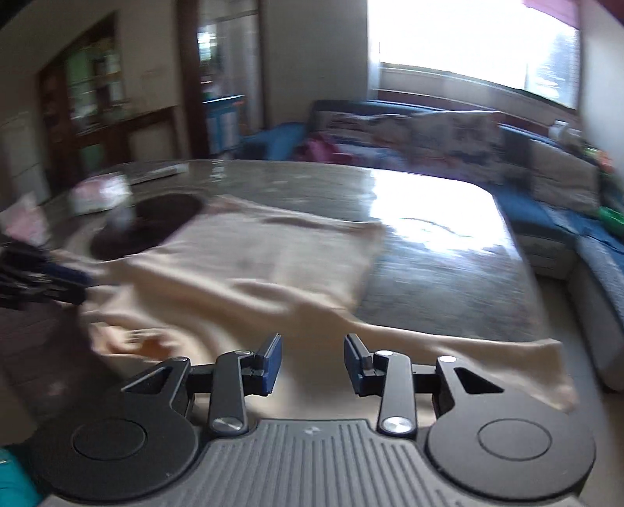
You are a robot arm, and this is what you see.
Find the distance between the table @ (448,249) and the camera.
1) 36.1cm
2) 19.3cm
1)

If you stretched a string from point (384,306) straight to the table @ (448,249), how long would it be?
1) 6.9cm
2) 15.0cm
2)

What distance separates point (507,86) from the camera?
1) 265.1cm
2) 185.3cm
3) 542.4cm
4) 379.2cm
2)

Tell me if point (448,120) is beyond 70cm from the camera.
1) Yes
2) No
1)

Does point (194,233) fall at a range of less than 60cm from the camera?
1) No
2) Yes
2)

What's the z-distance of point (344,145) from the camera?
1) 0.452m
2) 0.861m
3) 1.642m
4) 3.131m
3)

